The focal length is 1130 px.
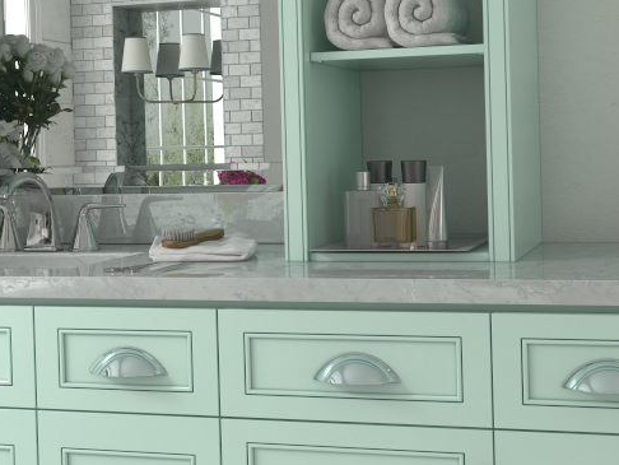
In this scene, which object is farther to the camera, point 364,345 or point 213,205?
point 213,205

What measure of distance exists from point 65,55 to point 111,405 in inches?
46.1

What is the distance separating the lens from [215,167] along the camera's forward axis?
2.96m

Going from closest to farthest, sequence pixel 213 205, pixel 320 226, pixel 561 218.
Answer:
pixel 320 226, pixel 561 218, pixel 213 205

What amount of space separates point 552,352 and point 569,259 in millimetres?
363

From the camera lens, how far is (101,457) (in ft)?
7.64

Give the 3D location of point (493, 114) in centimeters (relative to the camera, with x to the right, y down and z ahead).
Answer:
(38, -24, 229)

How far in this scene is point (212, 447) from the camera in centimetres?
224

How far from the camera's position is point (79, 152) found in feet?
10.2

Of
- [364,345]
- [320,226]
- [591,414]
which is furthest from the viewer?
[320,226]

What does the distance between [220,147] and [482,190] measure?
0.70 meters

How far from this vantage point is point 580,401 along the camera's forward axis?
2000 millimetres

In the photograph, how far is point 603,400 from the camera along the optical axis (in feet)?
6.54

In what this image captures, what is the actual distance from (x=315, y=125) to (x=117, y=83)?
2.56 ft

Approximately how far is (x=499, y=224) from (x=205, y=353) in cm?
65

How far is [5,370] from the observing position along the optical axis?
7.83 feet

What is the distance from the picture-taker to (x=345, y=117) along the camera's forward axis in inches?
107

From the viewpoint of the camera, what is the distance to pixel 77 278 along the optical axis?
7.55 ft

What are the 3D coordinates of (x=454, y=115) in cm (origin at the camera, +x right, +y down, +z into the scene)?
(36, -29, 276)

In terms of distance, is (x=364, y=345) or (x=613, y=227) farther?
(x=613, y=227)

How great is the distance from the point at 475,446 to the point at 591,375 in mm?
255

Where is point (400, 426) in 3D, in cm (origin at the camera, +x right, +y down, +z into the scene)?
(17, 36, 212)

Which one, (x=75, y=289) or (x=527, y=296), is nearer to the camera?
(x=527, y=296)
